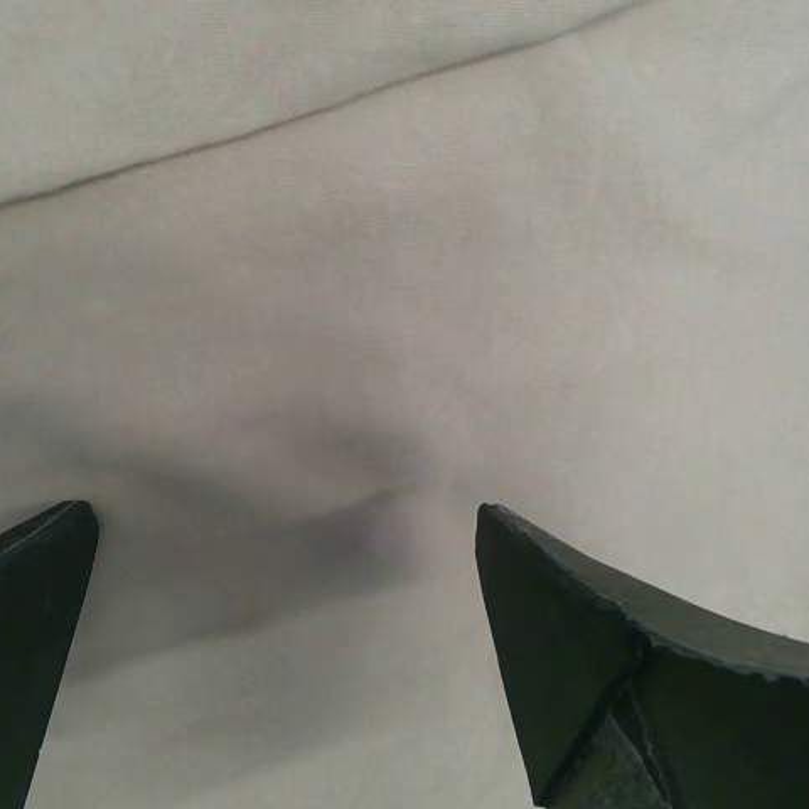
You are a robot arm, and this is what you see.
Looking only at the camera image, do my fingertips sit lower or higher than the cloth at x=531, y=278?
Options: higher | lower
lower
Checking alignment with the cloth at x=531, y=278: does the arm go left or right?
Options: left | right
right
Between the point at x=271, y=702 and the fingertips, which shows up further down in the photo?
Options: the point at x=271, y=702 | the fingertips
the point at x=271, y=702
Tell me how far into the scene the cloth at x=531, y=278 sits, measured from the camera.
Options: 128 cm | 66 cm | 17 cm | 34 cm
17 cm
